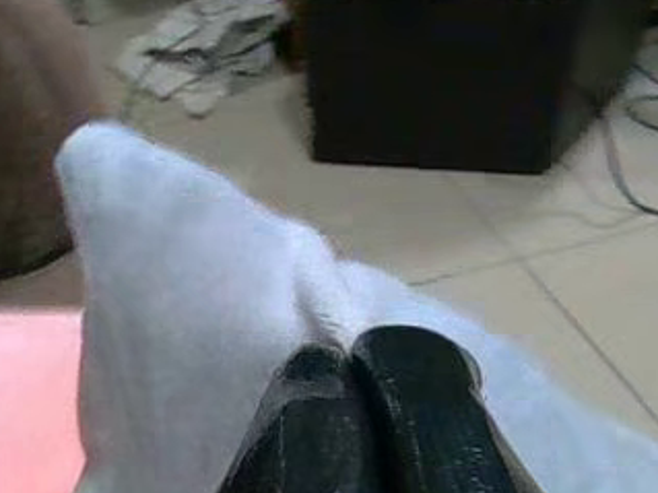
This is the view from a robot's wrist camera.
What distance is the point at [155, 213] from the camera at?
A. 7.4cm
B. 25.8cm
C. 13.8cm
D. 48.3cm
C. 13.8cm
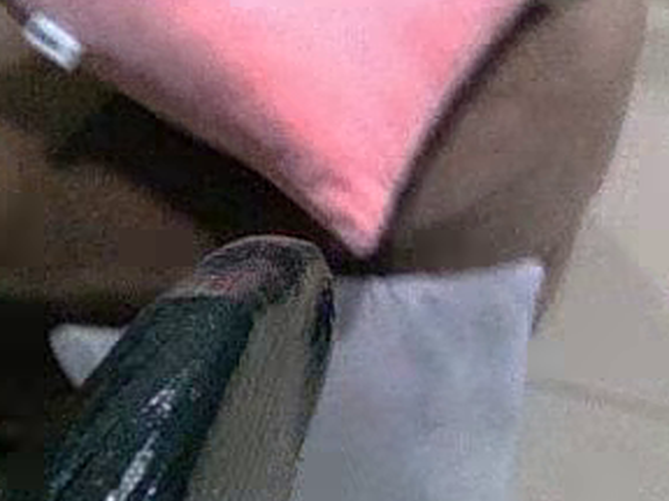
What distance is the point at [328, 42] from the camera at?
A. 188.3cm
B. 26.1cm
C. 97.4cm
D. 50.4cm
D. 50.4cm
